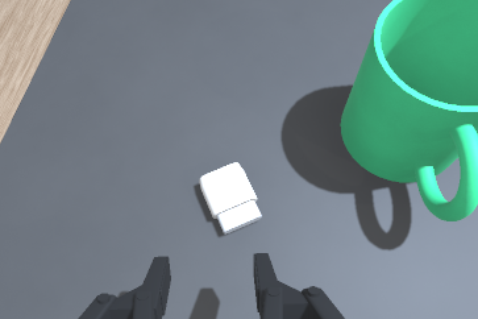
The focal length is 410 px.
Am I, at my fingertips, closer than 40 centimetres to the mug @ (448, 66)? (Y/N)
Y
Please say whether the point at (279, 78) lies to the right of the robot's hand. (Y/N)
Y
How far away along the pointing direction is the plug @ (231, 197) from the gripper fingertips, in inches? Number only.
2.5
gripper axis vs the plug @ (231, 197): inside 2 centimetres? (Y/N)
Y
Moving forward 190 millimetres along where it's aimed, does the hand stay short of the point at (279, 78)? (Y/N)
N
